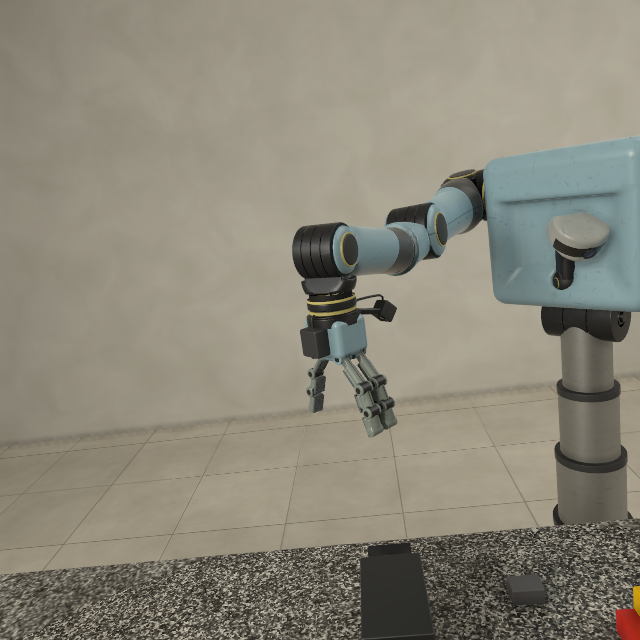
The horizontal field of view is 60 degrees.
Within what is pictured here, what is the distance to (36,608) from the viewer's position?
0.846 metres

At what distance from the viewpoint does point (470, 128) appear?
3.084m

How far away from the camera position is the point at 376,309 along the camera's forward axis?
2.483 feet

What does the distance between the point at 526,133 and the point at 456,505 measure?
2036mm

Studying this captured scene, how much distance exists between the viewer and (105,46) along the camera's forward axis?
3.092 metres

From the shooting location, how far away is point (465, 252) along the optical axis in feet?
10.645

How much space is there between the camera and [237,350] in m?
3.466

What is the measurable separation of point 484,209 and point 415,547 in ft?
2.314

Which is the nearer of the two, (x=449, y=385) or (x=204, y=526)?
(x=204, y=526)

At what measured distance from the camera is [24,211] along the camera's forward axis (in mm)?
3337

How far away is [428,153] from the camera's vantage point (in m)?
3.127

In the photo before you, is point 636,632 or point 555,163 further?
point 555,163

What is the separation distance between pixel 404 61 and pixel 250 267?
1.434m

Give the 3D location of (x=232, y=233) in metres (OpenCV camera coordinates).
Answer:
(-0.519, -0.513, 3.296)

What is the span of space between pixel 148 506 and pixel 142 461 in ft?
1.779

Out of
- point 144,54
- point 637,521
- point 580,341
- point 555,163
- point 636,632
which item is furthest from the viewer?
point 144,54

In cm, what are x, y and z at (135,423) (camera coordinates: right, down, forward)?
(-120.2, 67.4, 362.4)

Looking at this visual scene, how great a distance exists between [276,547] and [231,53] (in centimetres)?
254.1

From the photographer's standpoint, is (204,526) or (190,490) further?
(190,490)

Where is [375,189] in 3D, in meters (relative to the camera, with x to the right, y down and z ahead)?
(0.318, -0.749, 3.190)

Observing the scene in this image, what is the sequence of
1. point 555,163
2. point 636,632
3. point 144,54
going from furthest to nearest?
point 144,54
point 555,163
point 636,632

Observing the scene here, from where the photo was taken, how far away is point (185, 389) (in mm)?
3548

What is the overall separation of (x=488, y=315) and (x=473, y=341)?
0.592 feet
